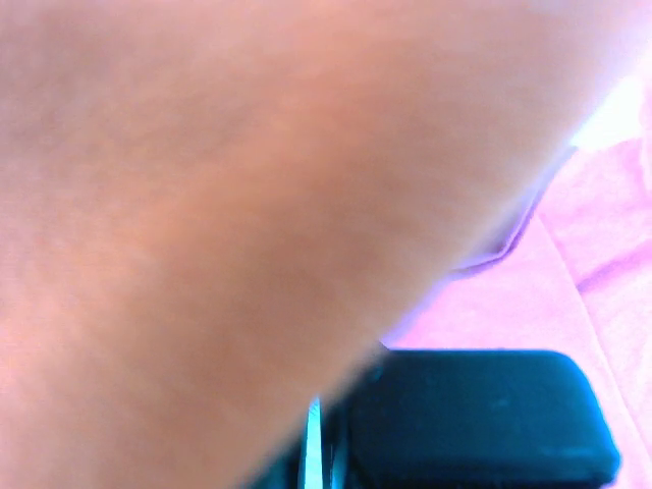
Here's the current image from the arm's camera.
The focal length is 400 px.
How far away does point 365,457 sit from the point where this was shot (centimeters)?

Approximately 3.1 cm.

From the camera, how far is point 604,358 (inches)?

Depth: 9.4 in.

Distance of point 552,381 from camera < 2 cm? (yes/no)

No

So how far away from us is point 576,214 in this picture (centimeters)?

Close to 19.7 cm.

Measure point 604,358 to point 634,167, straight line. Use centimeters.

Straight line: 11.5 cm.

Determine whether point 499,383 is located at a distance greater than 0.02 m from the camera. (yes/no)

Yes

